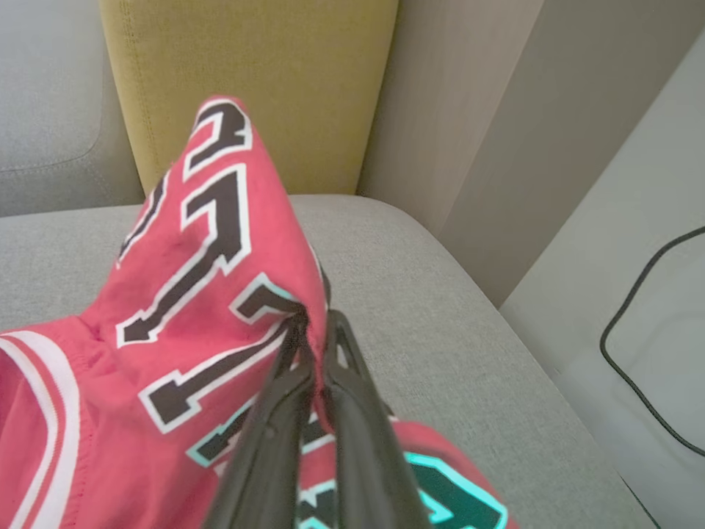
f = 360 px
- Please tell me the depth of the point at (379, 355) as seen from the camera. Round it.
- 26 cm.
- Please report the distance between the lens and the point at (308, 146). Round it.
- 48 cm.
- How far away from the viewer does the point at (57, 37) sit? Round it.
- 67 cm.
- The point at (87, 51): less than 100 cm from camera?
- Yep.
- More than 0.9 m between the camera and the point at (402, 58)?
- Nope.
